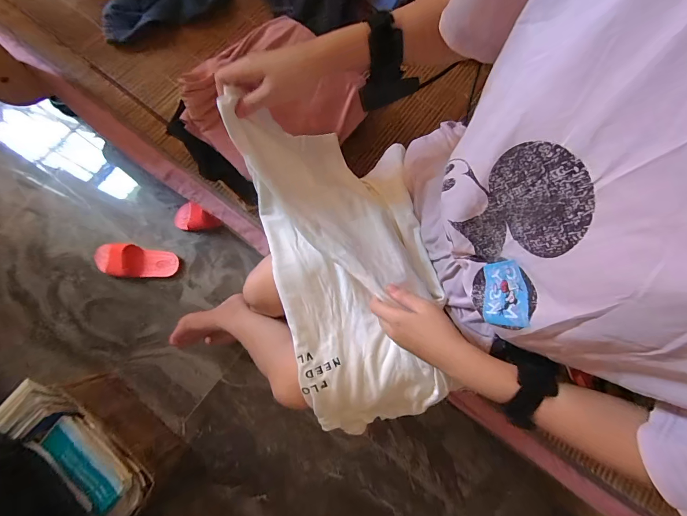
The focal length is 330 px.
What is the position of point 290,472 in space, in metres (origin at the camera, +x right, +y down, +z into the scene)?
(-0.137, 0.551, 0.840)

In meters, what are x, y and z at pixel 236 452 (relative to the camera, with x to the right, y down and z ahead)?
(-0.281, 0.512, 0.862)

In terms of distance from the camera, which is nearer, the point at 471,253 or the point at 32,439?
the point at 471,253

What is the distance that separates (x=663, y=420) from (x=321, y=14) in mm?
816

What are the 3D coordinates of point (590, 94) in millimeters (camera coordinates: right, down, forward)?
(140, -93, 185)

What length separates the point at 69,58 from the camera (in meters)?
0.651

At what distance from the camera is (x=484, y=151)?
262 mm

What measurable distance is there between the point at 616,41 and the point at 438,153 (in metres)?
0.283

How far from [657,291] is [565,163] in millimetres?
88

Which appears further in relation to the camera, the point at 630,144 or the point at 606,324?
the point at 606,324

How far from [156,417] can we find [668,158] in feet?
3.559

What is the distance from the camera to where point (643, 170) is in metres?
0.172

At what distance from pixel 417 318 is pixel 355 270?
0.318ft

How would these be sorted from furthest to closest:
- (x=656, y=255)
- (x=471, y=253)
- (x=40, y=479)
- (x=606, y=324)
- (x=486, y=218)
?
(x=40, y=479) → (x=471, y=253) → (x=486, y=218) → (x=606, y=324) → (x=656, y=255)

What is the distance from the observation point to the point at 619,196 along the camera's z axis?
0.605ft

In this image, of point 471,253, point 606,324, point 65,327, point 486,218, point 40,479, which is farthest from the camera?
point 65,327

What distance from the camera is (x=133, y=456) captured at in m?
0.735

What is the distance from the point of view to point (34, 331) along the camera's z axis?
965 mm

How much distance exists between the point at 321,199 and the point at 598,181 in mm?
312

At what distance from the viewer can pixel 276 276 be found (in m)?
0.480

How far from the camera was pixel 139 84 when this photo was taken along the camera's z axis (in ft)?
2.068

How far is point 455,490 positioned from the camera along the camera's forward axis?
0.843m
